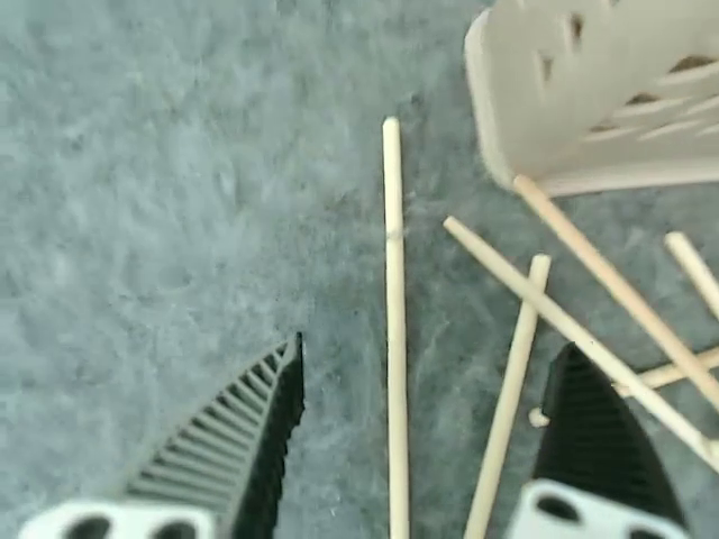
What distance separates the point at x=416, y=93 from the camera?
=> Roughly 17.0 centimeters from the viewpoint.
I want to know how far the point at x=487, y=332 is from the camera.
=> The depth is 15.9 centimeters.
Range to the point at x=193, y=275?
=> Estimated at 15.8 centimeters.
